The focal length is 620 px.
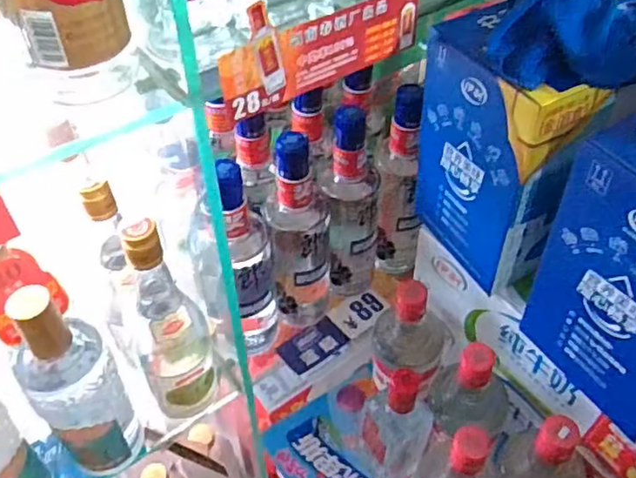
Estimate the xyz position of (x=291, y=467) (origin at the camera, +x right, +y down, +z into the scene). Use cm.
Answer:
(-2.8, 24.9, 70.0)

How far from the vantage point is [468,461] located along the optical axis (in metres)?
0.50

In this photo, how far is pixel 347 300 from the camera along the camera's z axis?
75.4 centimetres

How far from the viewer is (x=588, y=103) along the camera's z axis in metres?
0.45

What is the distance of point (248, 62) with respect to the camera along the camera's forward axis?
0.41 m

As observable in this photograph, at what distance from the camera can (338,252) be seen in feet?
2.33

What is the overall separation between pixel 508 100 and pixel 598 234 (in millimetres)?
115

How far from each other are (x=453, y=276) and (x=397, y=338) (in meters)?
0.09

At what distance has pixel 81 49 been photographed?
0.37m

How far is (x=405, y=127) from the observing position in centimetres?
63.6

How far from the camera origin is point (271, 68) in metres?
0.43

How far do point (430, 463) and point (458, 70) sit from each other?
350mm

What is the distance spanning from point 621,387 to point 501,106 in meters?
0.24

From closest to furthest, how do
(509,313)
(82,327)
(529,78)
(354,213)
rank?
(529,78)
(82,327)
(509,313)
(354,213)

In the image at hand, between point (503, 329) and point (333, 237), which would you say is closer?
point (503, 329)

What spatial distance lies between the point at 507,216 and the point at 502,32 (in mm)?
150

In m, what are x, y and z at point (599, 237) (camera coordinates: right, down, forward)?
(0.196, -0.001, 0.424)

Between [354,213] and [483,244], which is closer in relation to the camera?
[483,244]

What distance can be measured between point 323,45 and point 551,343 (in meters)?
0.32

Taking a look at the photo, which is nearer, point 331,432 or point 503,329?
point 503,329

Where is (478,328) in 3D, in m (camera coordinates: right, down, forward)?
(0.169, 0.093, 0.650)

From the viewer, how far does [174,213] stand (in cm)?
74.7

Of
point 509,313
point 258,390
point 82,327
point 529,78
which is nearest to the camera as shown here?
point 529,78
